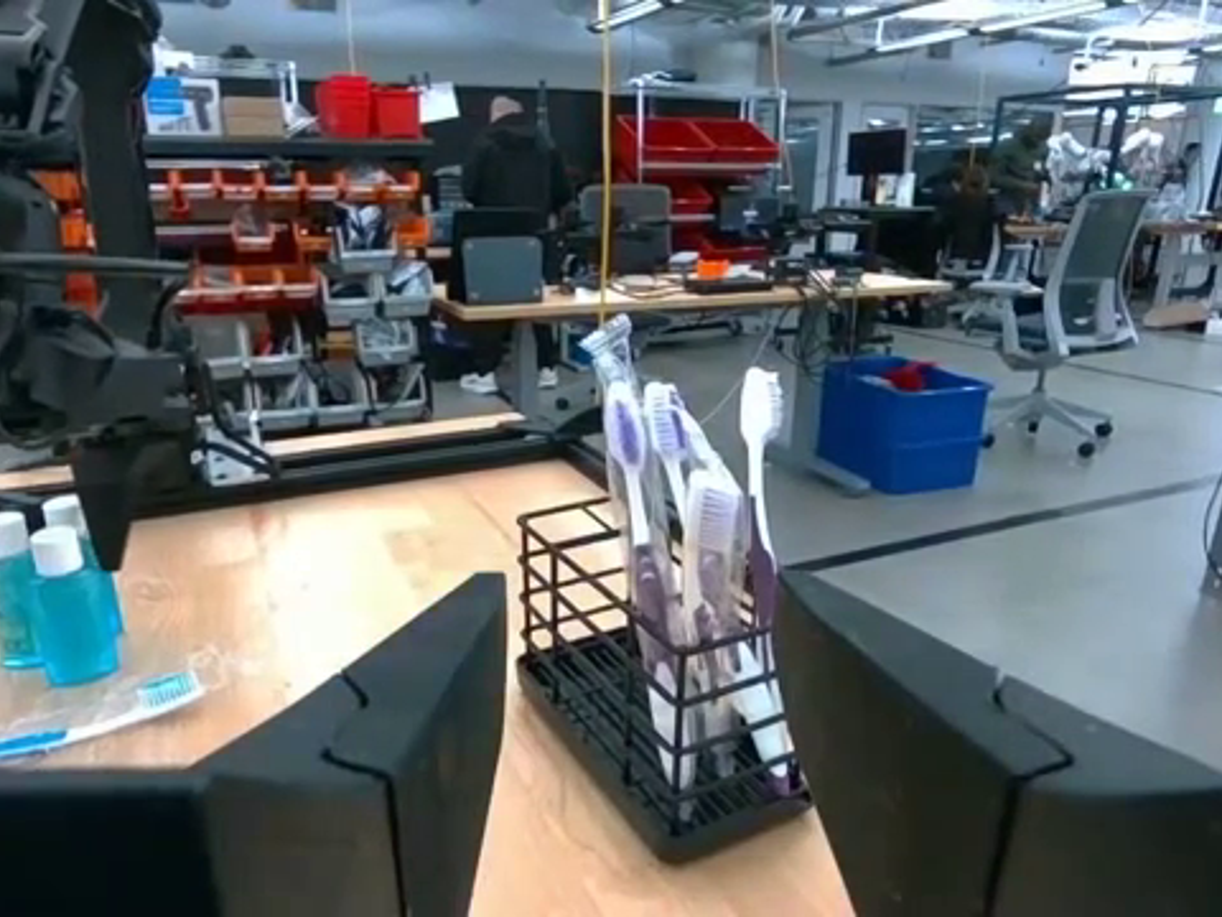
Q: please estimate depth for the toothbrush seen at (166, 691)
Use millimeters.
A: Roughly 443 mm from the viewpoint.
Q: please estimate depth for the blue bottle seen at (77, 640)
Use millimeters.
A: Roughly 451 mm from the viewpoint.
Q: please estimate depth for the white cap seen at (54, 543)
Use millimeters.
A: Roughly 434 mm from the viewpoint.
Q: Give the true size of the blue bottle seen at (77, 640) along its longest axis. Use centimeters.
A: I'd guess 9.0 cm.
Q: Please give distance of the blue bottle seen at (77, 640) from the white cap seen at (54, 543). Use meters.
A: Close to 0.058 m.
